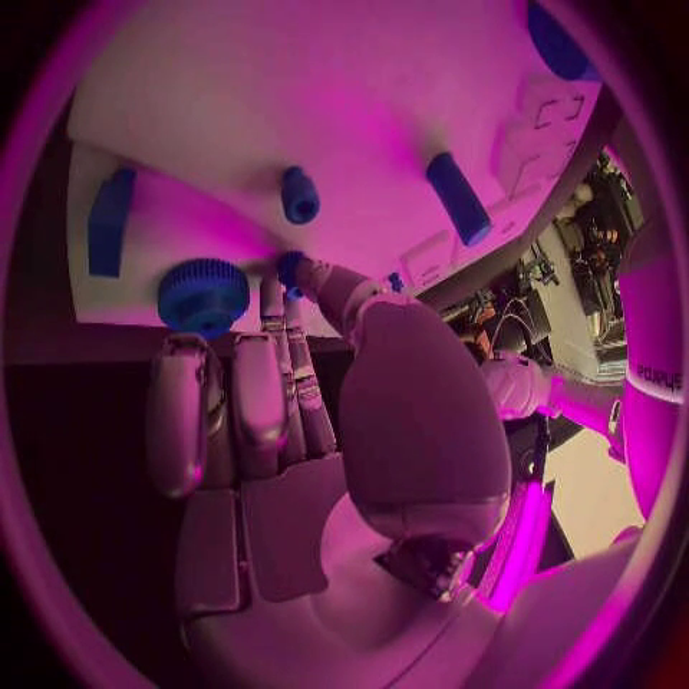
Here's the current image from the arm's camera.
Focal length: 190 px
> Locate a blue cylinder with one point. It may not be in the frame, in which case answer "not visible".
<458, 198>
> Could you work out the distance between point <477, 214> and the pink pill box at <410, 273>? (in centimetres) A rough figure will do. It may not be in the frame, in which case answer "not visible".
not visible
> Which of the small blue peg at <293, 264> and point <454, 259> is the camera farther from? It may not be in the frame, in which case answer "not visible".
Point <454, 259>
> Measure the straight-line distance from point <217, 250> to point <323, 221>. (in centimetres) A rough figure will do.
6 cm
